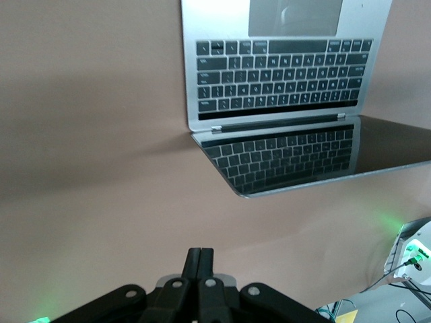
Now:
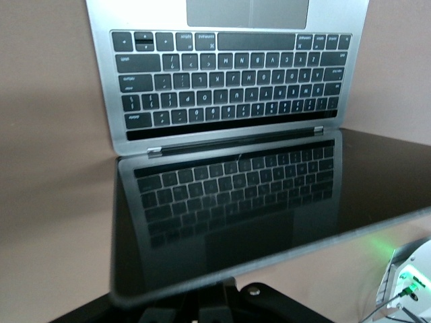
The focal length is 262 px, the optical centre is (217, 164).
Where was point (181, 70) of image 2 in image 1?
[241, 68]
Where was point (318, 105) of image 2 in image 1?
[342, 96]
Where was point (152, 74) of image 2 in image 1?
[220, 71]
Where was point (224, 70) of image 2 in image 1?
[271, 69]
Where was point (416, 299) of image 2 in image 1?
[420, 269]
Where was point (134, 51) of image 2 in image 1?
[210, 55]
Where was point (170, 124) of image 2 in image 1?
[229, 108]
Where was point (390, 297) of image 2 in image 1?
[397, 266]
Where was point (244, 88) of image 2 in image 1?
[285, 82]
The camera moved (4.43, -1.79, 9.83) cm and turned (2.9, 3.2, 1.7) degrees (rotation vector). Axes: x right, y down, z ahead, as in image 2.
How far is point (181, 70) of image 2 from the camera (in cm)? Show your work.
Same point in image 1: (241, 68)
Lens distortion: small
Corrected for the turn = (241, 68) rotated by (-2.9, -3.2, -1.7) degrees = (223, 83)
Parallax in x = 223 - 181 = 42 px
Pixels from centre = 223 - 217 = 6 px
Depth = (focal length * move right - pixels from centre * move ahead) / parallax = (262 * 4.43 - 6 * 9.83) / 42 = (1160.66 - 58.98) / 42 = 1101.68 / 42 = 26.2 cm
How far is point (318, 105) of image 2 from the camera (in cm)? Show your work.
Same point in image 1: (342, 96)
Lens distortion: small
Corrected for the turn = (342, 96) rotated by (-2.9, -3.2, -1.7) degrees = (321, 108)
Parallax in x = 321 - 318 = 3 px, too small to triangulate
Estimated depth ≈ 33.9 cm
